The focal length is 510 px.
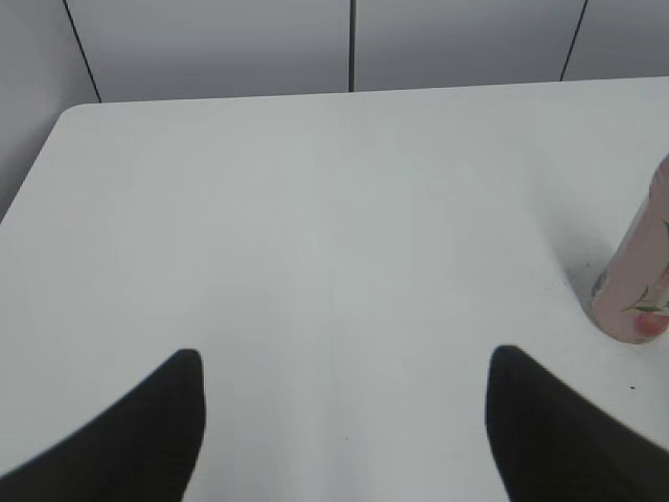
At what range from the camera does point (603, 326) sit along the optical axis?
41.3cm

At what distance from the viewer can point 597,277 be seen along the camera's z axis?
453mm

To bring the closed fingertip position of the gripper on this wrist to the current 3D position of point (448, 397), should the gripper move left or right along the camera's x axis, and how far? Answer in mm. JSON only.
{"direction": "right", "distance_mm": 80}

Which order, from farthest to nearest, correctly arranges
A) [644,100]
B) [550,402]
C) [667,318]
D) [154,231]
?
[644,100] → [154,231] → [667,318] → [550,402]

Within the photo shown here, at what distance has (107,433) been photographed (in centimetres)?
8.4

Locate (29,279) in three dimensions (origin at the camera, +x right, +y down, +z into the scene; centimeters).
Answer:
(-26.9, 4.0, 45.8)

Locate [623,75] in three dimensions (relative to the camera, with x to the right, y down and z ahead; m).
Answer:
(0.450, -0.246, 0.808)

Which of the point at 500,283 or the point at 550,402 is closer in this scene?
the point at 550,402

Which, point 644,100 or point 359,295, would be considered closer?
point 359,295

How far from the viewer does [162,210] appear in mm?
522

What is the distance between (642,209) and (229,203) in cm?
36.3

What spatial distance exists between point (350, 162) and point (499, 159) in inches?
6.51

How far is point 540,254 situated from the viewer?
18.57 inches

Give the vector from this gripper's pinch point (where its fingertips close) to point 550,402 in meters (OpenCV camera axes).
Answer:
(0.035, -0.006, -0.029)

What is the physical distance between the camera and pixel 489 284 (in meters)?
0.447

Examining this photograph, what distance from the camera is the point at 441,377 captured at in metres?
0.385

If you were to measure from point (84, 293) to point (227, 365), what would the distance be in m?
0.152

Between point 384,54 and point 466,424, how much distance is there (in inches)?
21.94

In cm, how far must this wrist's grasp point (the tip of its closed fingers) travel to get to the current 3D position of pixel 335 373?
27.7

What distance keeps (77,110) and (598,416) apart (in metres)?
0.709

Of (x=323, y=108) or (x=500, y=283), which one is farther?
(x=323, y=108)

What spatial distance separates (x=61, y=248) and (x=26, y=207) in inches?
3.25

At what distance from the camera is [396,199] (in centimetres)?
53.0

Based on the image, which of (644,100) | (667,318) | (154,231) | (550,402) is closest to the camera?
(550,402)

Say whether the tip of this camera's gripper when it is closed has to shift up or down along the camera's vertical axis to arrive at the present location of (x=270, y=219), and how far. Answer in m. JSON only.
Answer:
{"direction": "up", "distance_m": 0.050}

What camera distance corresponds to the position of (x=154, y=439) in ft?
0.302

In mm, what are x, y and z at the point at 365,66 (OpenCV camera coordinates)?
(46, -248, 762)
